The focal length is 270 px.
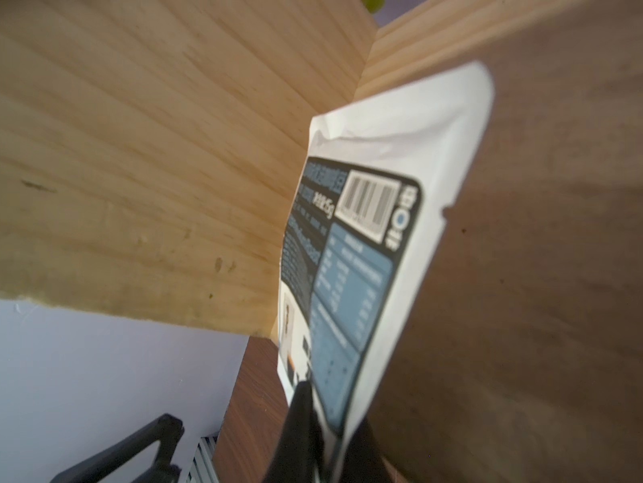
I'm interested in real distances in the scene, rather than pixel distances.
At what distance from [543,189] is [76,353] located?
62.2cm

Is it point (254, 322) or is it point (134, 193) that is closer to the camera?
point (134, 193)

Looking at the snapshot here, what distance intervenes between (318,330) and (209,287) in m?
0.072

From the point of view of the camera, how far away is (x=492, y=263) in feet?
0.330

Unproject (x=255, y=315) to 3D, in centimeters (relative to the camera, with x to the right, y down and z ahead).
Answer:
(-3.8, 3.9, 15.3)

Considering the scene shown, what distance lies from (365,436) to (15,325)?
1.846ft

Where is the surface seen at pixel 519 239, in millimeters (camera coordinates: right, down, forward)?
(68, -1, 96)

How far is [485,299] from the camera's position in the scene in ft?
0.325

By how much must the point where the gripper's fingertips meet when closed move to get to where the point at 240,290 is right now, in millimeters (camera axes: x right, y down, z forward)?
(-41, -26, 51)

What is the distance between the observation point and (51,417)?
0.419 meters

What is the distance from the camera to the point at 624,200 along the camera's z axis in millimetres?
81

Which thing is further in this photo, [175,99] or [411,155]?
[175,99]

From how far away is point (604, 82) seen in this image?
0.089 m

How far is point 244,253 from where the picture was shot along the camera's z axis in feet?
0.478

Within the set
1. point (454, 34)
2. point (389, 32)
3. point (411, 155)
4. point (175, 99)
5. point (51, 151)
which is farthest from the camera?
point (389, 32)

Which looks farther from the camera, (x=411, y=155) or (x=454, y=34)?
(x=454, y=34)

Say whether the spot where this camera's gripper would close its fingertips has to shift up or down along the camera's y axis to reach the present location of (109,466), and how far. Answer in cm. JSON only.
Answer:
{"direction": "down", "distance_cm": 8.2}

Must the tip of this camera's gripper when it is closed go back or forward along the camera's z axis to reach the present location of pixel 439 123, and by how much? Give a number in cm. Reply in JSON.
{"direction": "back", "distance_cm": 3.0}

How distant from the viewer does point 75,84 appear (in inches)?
3.79

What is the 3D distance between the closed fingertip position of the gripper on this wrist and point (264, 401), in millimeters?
452

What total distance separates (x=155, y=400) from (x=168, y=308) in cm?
55.2

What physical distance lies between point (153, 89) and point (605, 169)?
0.164 metres

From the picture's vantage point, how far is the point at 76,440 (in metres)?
0.446

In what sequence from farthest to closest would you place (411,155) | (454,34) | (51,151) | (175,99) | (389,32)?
(389,32), (454,34), (175,99), (51,151), (411,155)

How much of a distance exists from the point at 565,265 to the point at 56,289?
17.6 cm

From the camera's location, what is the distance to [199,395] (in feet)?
1.925

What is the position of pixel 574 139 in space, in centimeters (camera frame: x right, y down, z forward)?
(8.1, -3.1, 9.2)
